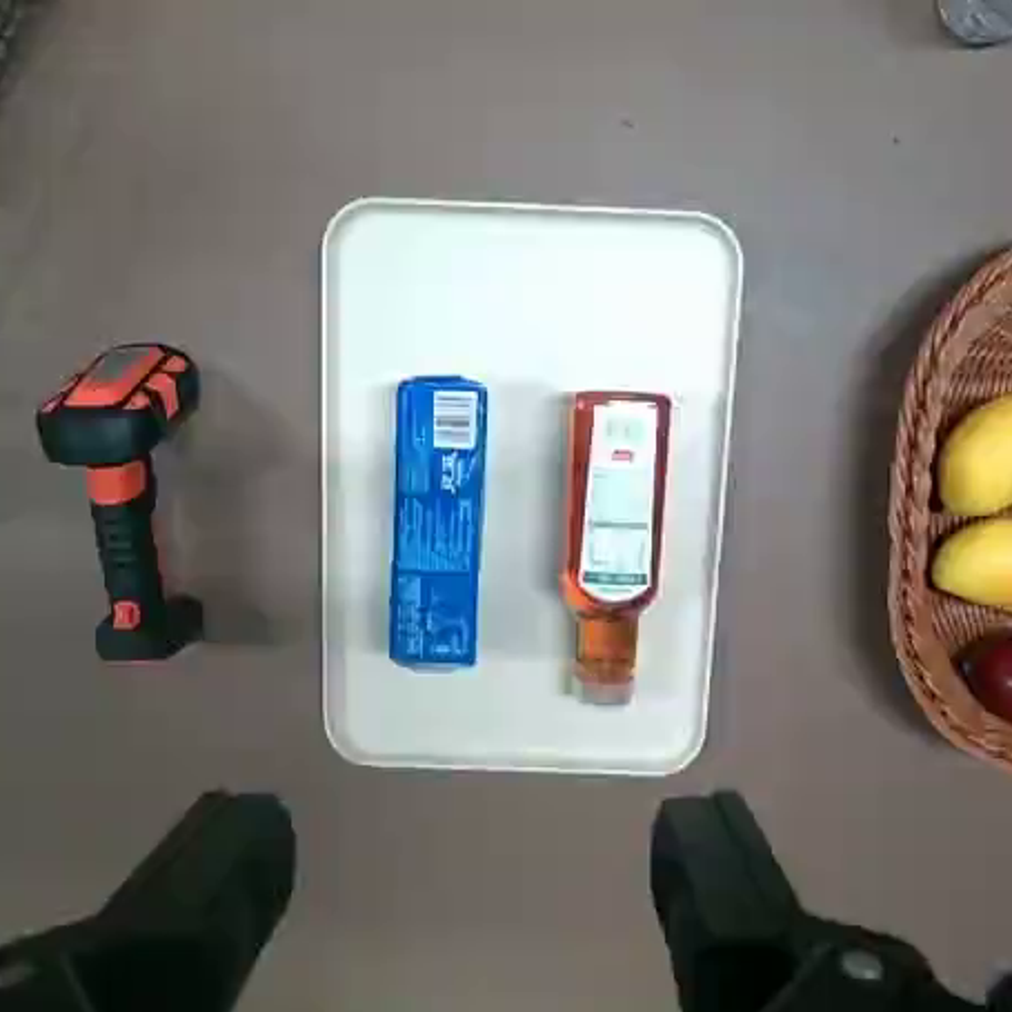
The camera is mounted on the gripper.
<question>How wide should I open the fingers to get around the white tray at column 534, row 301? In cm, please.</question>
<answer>26.6 cm</answer>
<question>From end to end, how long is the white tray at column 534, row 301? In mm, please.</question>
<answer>377 mm</answer>
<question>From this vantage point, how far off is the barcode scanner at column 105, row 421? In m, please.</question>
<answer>0.478 m</answer>
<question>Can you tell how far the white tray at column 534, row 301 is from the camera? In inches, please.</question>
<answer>21.7 in</answer>
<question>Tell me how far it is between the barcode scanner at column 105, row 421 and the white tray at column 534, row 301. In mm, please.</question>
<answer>265 mm</answer>
